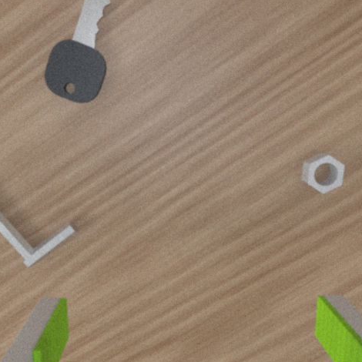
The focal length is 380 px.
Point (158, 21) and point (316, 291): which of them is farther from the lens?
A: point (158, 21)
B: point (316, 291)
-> B
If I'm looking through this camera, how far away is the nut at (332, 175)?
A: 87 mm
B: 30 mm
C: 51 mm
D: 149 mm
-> D
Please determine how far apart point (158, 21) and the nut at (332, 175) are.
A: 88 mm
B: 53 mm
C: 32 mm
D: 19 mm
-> A
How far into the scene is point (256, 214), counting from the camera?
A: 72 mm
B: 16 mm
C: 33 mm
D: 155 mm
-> D
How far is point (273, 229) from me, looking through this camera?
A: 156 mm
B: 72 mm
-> A
